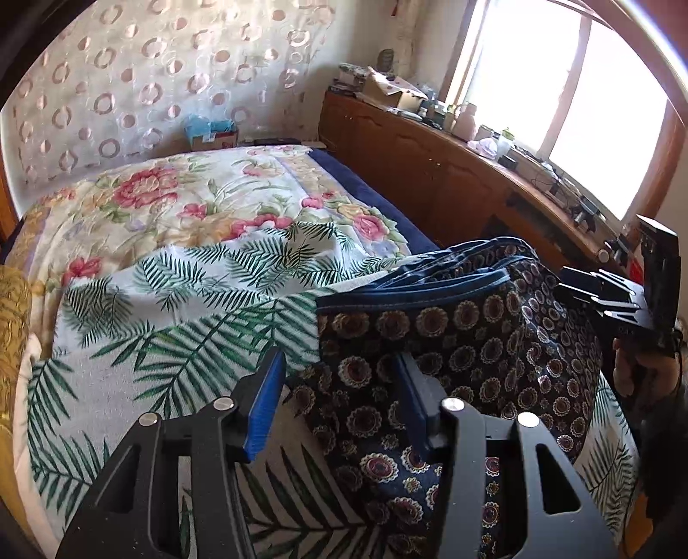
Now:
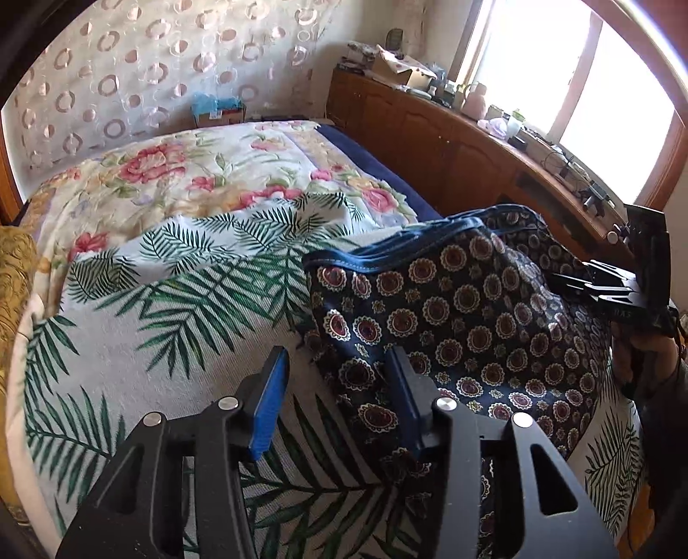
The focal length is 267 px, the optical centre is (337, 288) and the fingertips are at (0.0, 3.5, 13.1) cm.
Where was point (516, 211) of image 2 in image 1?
[514, 244]
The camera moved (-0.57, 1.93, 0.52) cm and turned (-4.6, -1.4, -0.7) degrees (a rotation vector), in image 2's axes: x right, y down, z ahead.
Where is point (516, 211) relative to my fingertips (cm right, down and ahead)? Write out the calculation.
Same point in image 1: (514, 244)
Lens distortion: too large to triangulate
Depth ≈ 22.8 cm
Right of the camera ≈ 19.2 cm
Down from the camera ≈ -8.3 cm
Offset = (right, down, depth) - fingertips = (19.2, -8.3, 22.8) - (0.0, 3.5, 13.1) = (19.2, -11.8, 9.7) cm
Between the fingers? no
